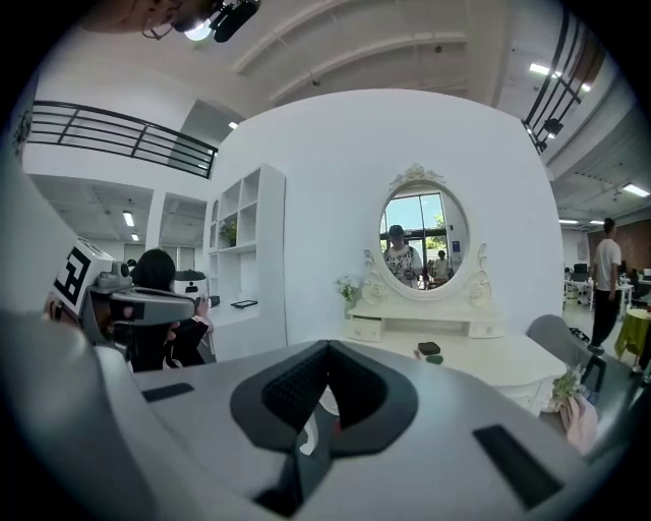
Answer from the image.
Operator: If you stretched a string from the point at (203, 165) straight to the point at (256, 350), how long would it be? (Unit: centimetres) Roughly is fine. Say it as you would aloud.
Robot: three hundred fifty-four centimetres
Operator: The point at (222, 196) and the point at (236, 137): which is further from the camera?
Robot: the point at (236, 137)
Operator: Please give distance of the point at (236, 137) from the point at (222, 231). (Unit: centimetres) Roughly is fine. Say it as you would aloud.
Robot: one hundred ninety-one centimetres
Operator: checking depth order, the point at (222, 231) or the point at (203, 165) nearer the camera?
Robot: the point at (222, 231)
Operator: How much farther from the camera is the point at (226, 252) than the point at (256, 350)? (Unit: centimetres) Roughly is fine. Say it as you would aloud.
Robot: forty-two centimetres
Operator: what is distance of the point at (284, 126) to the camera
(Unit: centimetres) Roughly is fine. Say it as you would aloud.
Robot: one hundred twenty-nine centimetres
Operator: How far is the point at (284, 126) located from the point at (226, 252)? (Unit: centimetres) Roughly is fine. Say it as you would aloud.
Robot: one hundred forty-six centimetres
